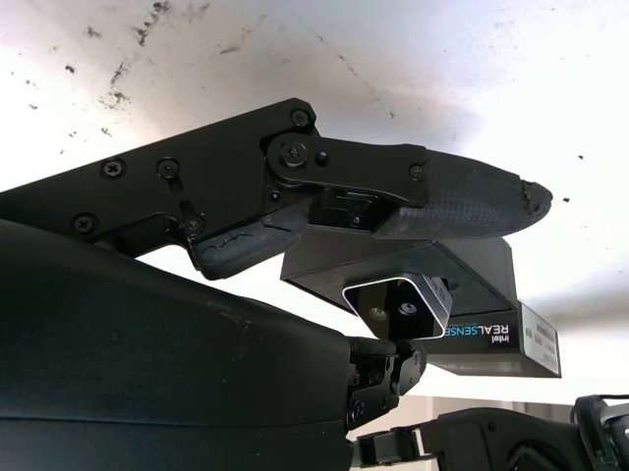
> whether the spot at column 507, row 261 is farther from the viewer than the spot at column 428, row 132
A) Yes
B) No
A
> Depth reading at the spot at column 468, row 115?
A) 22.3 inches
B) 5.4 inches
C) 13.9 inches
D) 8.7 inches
B
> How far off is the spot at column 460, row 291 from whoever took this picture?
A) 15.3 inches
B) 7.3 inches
B
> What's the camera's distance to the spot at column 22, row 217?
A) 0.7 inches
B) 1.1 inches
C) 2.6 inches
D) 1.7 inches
C
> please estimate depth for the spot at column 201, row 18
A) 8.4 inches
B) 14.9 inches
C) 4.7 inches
C
